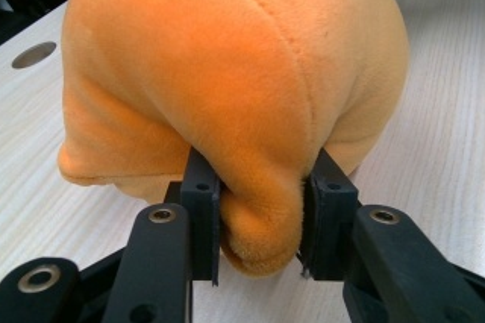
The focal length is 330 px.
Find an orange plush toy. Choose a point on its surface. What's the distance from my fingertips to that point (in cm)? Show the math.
Where the fingertips would meet: pixel (254, 170), depth ≈ 11.4 cm
Orange plush toy: pixel (238, 61), depth ≈ 7.1 cm
Forward = object depth - fingertip depth = 7.1 - 11.4 = -4.3 cm
Right of the fingertips ≈ -0.7 cm
Down from the fingertips ≈ -2.6 cm
Straight-line distance = sqrt(forward^2 + right^2 + down^2) = sqrt((-4.3)^2 + (-0.7)^2 + (-2.6)^2) = 5.1 cm
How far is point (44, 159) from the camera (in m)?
0.218
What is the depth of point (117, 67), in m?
0.083
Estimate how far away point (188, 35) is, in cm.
7.2
